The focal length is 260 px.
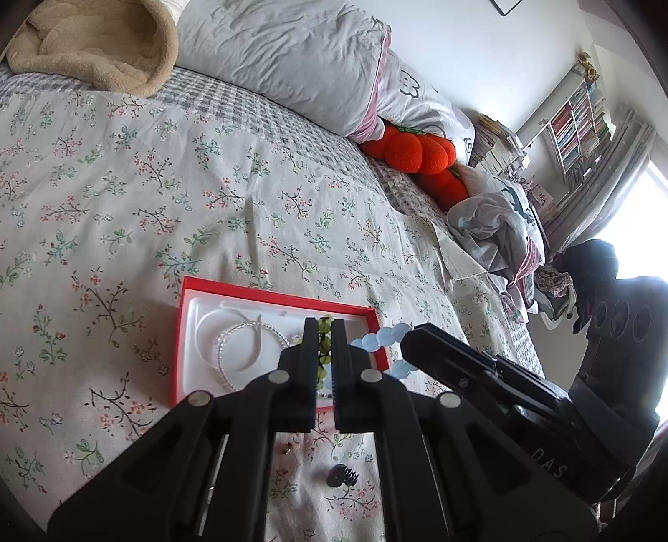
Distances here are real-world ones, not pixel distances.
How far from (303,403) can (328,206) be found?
37.4cm

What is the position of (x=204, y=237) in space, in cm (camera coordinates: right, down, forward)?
(-12.8, -2.8, 25.9)

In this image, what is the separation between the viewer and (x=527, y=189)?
4.641 ft

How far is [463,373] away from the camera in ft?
0.32

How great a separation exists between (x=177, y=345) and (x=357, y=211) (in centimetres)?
38.2

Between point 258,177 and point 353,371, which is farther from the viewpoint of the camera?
point 258,177

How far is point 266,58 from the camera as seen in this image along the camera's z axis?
44.2 cm

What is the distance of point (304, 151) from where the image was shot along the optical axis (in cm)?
44.1

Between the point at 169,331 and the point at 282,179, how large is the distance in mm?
275

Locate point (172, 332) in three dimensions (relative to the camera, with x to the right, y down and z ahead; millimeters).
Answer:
(-124, 58, 181)

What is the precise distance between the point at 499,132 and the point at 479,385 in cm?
137.6

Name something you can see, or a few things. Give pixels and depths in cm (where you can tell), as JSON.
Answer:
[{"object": "pale blue bead bracelet", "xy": [382, 338]}, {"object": "silver bead bracelet", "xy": [233, 346]}, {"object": "red jewelry box", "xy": [266, 294], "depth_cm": 19.5}, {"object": "green bead bracelet", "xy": [322, 346]}]

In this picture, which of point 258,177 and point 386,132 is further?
point 386,132

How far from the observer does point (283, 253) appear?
1.003ft

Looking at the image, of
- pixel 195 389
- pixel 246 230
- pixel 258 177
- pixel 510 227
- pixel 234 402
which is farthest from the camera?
pixel 510 227

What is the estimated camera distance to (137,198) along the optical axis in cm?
23.7

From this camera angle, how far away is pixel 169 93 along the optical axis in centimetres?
30.0

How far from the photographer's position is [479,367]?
9.5cm
